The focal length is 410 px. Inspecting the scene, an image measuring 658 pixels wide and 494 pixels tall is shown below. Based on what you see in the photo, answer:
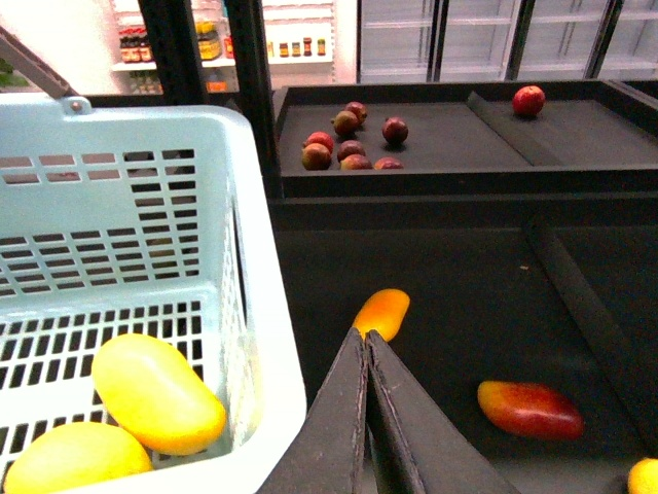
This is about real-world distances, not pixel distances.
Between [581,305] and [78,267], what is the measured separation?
0.728m

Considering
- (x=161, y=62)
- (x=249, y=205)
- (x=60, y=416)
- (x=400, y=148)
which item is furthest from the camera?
(x=400, y=148)

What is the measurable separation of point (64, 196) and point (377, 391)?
35.1 cm

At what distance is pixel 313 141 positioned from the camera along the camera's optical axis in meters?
1.166

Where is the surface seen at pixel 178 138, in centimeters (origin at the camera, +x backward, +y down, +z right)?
(-32.5, -9.1, -12.0)

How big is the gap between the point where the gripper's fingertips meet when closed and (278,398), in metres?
0.083

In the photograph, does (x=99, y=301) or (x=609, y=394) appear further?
(x=609, y=394)

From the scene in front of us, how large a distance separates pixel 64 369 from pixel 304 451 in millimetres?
386

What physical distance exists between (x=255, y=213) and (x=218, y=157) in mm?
118

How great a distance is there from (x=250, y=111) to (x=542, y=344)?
0.650m

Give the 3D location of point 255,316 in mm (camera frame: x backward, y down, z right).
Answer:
(-197, 31, -35)

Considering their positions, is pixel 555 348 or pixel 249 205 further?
pixel 555 348

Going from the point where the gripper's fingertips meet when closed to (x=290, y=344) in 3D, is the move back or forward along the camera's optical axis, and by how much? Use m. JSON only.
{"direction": "forward", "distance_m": 0.087}

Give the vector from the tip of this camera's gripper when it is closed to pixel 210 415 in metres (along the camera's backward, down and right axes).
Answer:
(-0.192, 0.095, -0.093)

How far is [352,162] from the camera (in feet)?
3.419

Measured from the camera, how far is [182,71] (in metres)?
0.722

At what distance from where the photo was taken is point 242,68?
733mm

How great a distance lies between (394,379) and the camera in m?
0.079

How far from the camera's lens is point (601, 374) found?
57.4 cm

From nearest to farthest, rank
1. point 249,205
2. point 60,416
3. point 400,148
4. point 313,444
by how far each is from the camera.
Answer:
point 313,444, point 249,205, point 60,416, point 400,148

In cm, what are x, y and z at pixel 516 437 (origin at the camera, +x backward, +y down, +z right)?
(-49.9, 22.8, 23.0)

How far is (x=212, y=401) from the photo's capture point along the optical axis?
0.996 feet

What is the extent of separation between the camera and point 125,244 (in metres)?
0.390

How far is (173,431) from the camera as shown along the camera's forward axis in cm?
28.1

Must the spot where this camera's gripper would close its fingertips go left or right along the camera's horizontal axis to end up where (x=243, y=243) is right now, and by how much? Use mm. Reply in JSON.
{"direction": "left", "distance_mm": 56}

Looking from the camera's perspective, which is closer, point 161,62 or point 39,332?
point 39,332

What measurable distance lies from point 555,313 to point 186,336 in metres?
0.587
